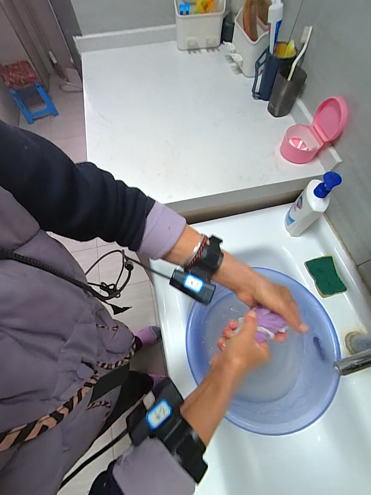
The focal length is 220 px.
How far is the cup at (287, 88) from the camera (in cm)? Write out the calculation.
Opposite edges: (296, 66), (279, 117)
Actual span ≈ 14.6 cm
Apparent span = sqrt((296 - 279)^2 + (117 - 66)^2) = 54 px
Depth = focal length * actual span / apparent span = 220 * 14.6 / 54 = 59.5 cm
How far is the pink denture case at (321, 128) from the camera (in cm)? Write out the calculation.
Opposite edges: (282, 157), (346, 104)
Actual span ≈ 19.7 cm
Apparent span = sqrt((346 - 282)^2 + (157 - 104)^2) = 83 px
Depth = focal length * actual span / apparent span = 220 * 19.7 / 83 = 52.2 cm
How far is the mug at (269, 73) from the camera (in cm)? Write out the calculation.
Opposite edges: (291, 41), (254, 99)
Actual span ≈ 19.1 cm
Apparent span = sqrt((291 - 254)^2 + (99 - 41)^2) = 69 px
Depth = focal length * actual span / apparent span = 220 * 19.1 / 69 = 60.9 cm
